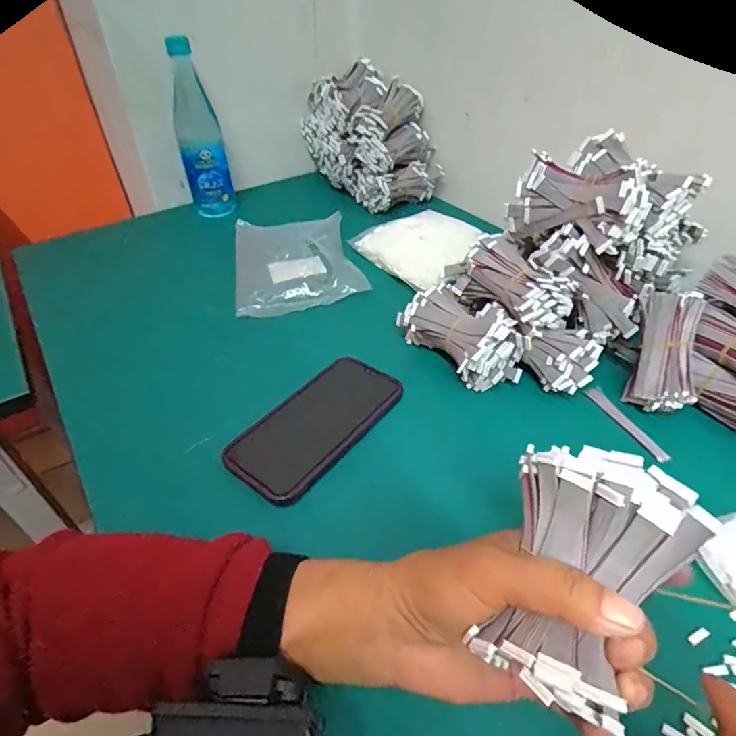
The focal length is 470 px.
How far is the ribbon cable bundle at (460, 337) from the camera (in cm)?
45.2
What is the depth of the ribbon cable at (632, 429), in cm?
41.2
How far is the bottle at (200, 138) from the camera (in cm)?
67.8
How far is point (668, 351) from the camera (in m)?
0.390
